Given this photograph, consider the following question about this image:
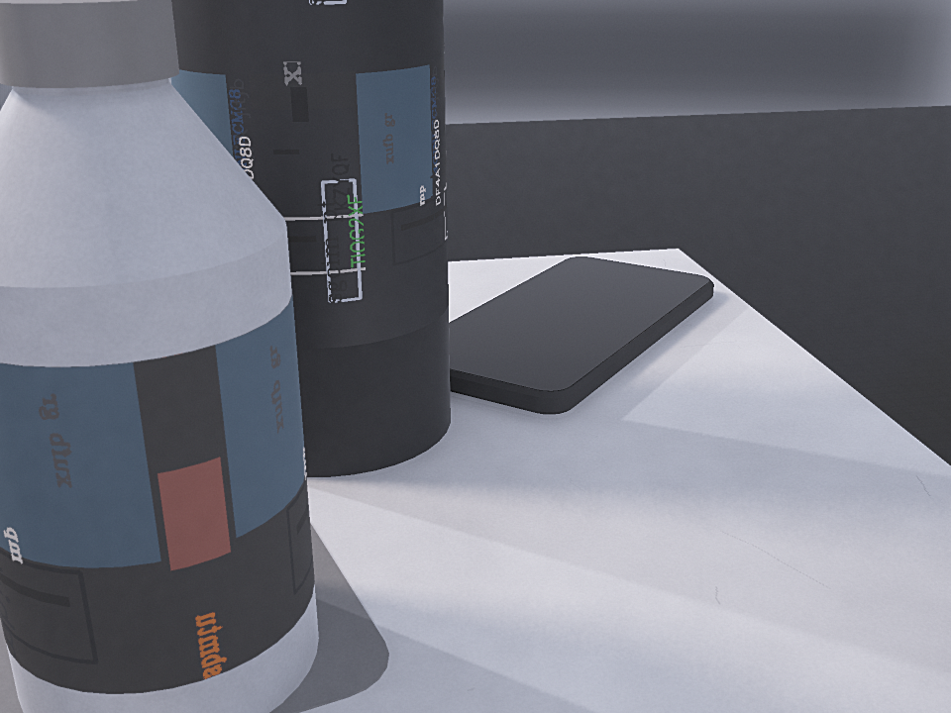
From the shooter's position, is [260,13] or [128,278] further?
[260,13]

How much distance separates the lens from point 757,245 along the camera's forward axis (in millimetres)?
2880

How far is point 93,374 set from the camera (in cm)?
17.0

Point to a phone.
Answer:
(568, 331)

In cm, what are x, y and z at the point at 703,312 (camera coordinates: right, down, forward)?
(9.4, -1.8, 43.1)

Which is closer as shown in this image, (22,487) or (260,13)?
(22,487)

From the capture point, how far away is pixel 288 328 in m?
0.198

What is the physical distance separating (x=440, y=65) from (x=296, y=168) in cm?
5.2

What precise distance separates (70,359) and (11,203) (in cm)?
2.7

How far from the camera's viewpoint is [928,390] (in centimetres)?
196.6

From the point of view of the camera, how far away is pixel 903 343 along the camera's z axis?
2192 millimetres

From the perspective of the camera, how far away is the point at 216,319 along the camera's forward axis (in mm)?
177

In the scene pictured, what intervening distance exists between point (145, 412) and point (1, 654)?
0.092m

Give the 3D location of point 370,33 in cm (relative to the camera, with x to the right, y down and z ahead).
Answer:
(-2.6, -8.1, 26.1)

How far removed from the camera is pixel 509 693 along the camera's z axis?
216mm

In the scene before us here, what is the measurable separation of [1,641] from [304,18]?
161 millimetres

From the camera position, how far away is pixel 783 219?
3134 millimetres

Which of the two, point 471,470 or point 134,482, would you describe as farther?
point 471,470
